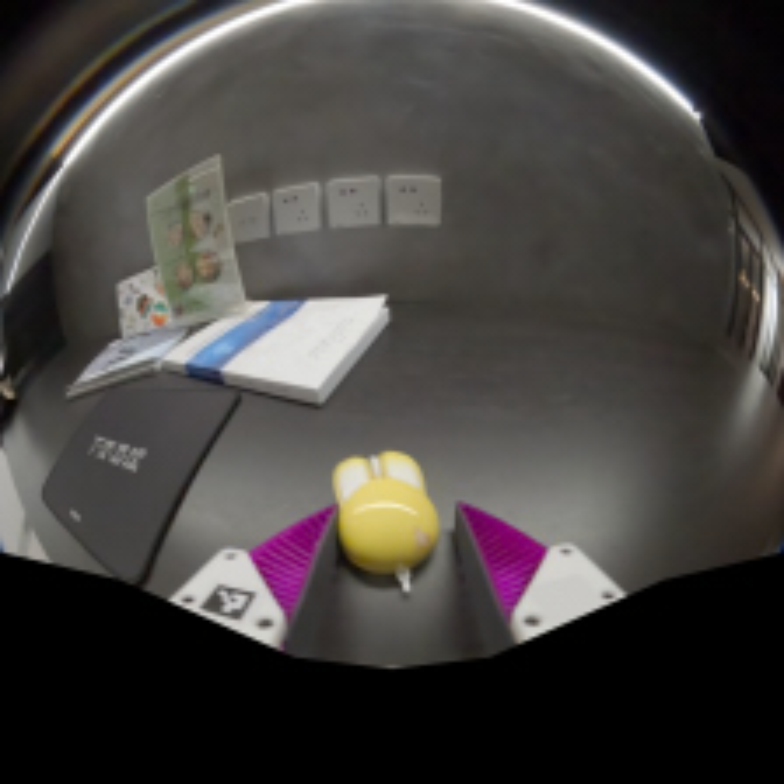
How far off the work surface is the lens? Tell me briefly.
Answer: The camera is at 7.4 inches.
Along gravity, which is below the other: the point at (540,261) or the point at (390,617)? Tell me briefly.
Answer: The point at (390,617) is lower.
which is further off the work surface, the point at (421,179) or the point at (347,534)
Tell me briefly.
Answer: The point at (421,179) is higher.
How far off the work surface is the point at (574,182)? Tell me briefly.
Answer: It's 10.7 inches up.
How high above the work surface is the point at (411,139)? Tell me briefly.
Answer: It's 12.1 inches up.
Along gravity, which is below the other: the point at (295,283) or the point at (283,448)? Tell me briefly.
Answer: It's the point at (283,448).
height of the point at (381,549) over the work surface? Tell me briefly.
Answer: Its height is 1.4 inches.
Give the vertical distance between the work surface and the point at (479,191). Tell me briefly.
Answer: Its height is 8.5 inches.
